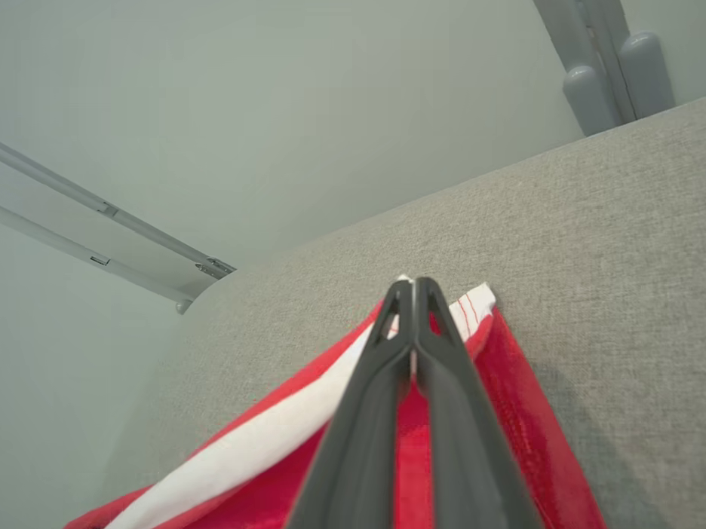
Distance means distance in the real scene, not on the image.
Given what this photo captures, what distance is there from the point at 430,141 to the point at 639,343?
0.478 m

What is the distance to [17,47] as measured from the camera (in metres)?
0.600

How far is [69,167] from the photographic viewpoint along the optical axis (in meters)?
0.865

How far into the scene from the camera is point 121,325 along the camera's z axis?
0.910 metres

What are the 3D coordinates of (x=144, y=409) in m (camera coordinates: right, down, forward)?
(-0.237, 0.167, 0.457)

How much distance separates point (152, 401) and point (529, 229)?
17.77 inches

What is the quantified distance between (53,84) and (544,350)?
32.79 inches

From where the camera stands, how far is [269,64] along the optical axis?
1.698ft

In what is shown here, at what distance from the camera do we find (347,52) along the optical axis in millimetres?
472

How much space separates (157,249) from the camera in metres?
1.059

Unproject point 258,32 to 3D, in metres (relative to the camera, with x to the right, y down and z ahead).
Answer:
(-0.118, -0.294, 0.482)

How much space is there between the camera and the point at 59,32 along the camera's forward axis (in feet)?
1.835

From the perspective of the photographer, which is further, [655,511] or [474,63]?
[474,63]

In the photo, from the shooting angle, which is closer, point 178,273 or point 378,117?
point 378,117

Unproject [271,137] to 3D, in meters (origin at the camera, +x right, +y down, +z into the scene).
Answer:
(-0.131, -0.210, 0.635)

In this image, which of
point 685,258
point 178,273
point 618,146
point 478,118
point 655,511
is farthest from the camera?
point 178,273

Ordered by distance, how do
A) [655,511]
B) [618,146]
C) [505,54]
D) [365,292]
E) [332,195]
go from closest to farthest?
1. [655,511]
2. [618,146]
3. [365,292]
4. [505,54]
5. [332,195]

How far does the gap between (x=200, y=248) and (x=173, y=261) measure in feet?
0.291

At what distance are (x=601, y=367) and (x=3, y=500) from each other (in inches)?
36.77

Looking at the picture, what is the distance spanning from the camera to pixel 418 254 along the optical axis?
246 millimetres

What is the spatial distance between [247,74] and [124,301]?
2.163 ft

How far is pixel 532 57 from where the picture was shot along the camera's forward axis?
0.408 metres

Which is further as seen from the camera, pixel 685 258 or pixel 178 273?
pixel 178 273
